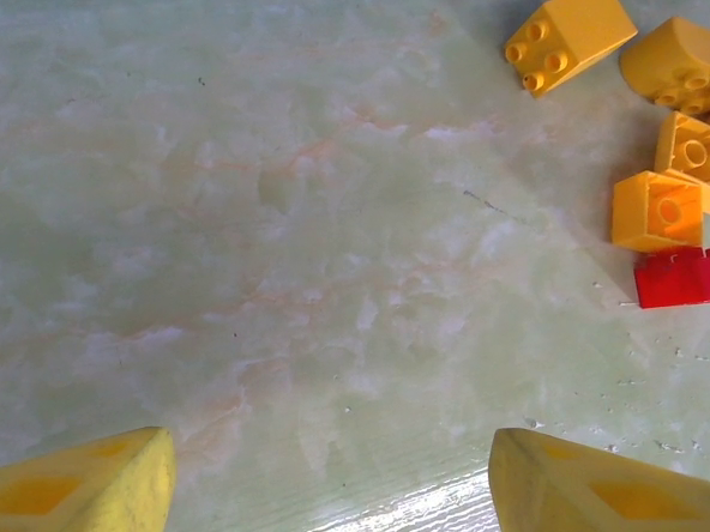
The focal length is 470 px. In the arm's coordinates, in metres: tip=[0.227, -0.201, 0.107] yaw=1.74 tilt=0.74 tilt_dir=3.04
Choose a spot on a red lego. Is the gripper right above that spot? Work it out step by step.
Red lego: at (671, 276)
Going straight down, the gripper lands at: (277, 395)
Gap right in the image ≈ 0.175 m
Gap up in the image ≈ 0.052 m
Image right, in the arm's axes = (cos(yaw), sin(yaw)) = (cos(1.74), sin(1.74)) = (-0.168, 0.986)
Image up, in the arm's axes = (-sin(yaw), cos(yaw)) = (-0.986, -0.168)
Move = gap right × image right + gap up × image up = 0.175 × (-0.168, 0.986) + 0.052 × (-0.986, -0.168) = (-0.081, 0.164) m
Target = tip + move = (0.227, -0.201) + (-0.081, 0.164) = (0.146, -0.037) m
Length of the move = √((-0.081)² + 0.164²) = 0.183 m
Lined up (within 0.02 m)? 0.183 ≥ 0.02, so no
